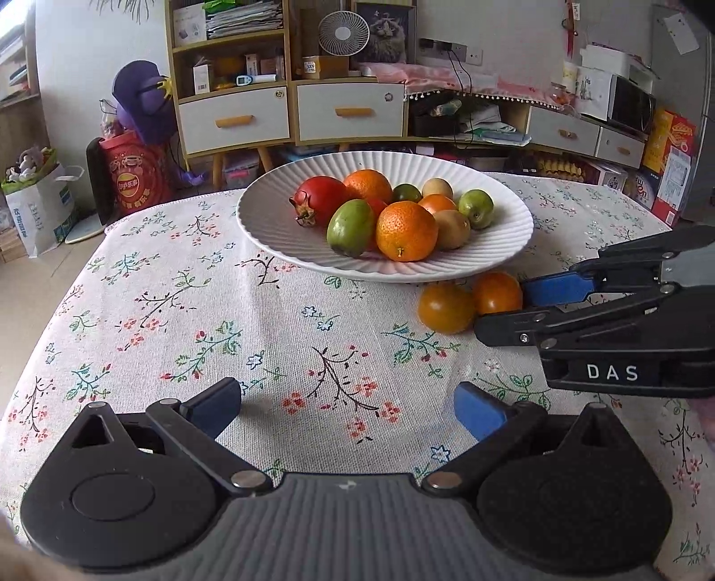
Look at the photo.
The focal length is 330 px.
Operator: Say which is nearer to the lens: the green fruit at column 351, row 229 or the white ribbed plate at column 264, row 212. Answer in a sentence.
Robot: Looking at the green fruit at column 351, row 229 and the white ribbed plate at column 264, row 212, the camera sits closer to the green fruit.
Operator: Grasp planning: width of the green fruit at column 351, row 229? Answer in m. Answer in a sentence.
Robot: The green fruit at column 351, row 229 is approximately 0.025 m in width.
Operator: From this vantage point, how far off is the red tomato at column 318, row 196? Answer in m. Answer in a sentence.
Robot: The camera is separated from the red tomato at column 318, row 196 by 0.209 m.
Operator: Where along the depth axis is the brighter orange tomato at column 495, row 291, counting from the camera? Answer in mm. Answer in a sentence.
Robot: The depth of the brighter orange tomato at column 495, row 291 is 165 mm.
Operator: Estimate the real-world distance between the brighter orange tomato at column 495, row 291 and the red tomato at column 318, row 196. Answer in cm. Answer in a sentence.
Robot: The brighter orange tomato at column 495, row 291 and the red tomato at column 318, row 196 sit about 12.4 cm from each other.
